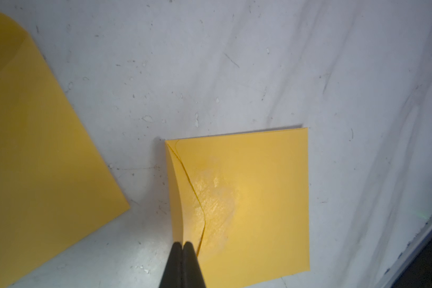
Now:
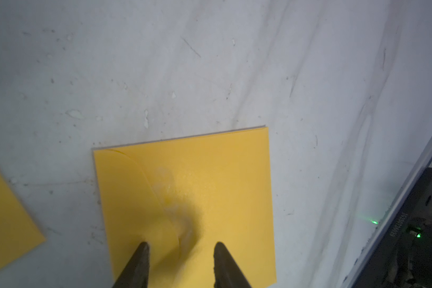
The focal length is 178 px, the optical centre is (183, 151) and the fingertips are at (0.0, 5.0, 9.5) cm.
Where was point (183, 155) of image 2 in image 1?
[226, 147]
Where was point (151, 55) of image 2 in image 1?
[200, 70]
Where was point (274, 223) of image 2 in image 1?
[307, 209]
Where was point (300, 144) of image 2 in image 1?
[335, 137]
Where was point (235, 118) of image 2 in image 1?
[270, 116]
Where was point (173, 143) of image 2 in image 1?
[218, 138]
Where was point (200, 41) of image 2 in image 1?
[239, 54]
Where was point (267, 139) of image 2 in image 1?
[306, 139]
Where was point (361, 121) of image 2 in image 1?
[406, 113]
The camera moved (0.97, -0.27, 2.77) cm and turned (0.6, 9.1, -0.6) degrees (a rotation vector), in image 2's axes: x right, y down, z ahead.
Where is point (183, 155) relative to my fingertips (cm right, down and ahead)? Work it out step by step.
Match in image 1: (226, 147)
Lens distortion: small
Corrected for the turn = (226, 147) rotated by (-0.6, -9.1, 0.6) degrees = (197, 149)
Shift in x = 197 − 183 = 14 px
Pixels from centre = 197 − 183 = 14 px
Depth = (focal length × move right − pixels from centre × move ahead) / shift = (178 × 0.97 − 14 × 2.77) / 14 = (172.66 − 38.78) / 14 = 133.88 / 14 = 9.6 cm
Right of the camera = (x − centre x) × depth / focal length = (183 − 183) × 9.6 / 178 = 0.0 cm
Down from the camera = (y − centre y) × depth / focal length = (155 − 151) × 9.6 / 178 = 0.2 cm
Offset = (right, down, depth) − fingertips = (0.0, 0.2, 9.6) − (0.0, 5.0, 9.5) = (0.0, -4.8, 0.1) cm
Between the fingers? no
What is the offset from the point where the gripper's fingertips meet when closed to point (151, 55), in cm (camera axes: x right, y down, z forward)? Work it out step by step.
Match in image 1: (200, 70)
Lens distortion: small
Corrected for the turn = (200, 70) rotated by (-0.6, -9.1, 0.6) degrees = (172, 73)
Shift in x = 172 − 151 = 21 px
Pixels from centre = 172 − 183 = -11 px
Depth = (focal length × move right − pixels from centre × move ahead) / shift = (178 × 0.97 − (-11) × 2.77) / 21 = (172.66 − (-30.47)) / 21 = 203.13 / 21 = 9.7 cm
Right of the camera ≈ -1.8 cm
Down from the camera ≈ -4.9 cm
Offset = (right, down, depth) − fingertips = (-1.8, -4.9, 9.7) − (0.0, 5.0, 9.5) = (-1.8, -9.9, 0.2) cm
Between the fingers? no
